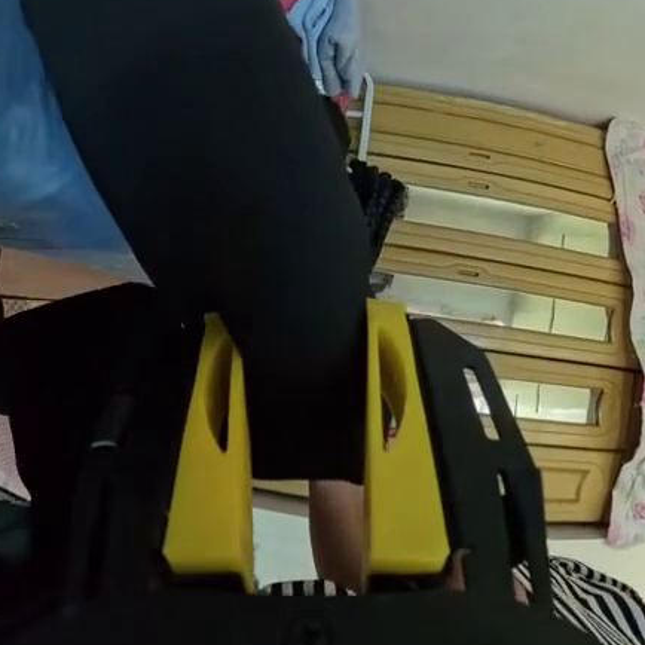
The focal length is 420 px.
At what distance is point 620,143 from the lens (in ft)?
5.613

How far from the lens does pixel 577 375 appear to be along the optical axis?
70.39 inches

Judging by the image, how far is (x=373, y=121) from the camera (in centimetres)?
182.0

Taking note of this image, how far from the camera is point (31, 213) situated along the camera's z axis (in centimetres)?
34.3

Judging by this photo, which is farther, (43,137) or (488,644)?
(43,137)

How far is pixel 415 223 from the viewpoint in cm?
185.2

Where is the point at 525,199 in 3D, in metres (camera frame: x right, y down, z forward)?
(0.945, -0.565, 1.763)

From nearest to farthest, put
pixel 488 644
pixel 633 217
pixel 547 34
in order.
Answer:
pixel 488 644 < pixel 547 34 < pixel 633 217

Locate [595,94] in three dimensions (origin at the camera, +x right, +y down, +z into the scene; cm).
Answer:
(129.1, -106.1, 154.5)

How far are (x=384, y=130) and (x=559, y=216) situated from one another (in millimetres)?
938

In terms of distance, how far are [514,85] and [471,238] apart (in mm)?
779

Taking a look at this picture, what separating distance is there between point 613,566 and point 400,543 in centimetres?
251.9

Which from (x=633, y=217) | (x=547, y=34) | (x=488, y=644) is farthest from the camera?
(x=633, y=217)

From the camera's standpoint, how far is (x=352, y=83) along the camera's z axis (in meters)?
1.082

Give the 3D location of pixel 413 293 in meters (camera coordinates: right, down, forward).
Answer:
(0.416, -0.132, 1.872)

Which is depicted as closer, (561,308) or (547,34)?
(547,34)

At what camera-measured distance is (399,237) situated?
184.8 centimetres

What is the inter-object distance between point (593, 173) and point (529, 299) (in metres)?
0.736

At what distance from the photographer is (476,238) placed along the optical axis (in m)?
1.826

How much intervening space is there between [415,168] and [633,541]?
2.192 m

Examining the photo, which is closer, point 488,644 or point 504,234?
point 488,644

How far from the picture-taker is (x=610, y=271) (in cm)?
175.9

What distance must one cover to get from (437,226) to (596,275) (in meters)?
0.831
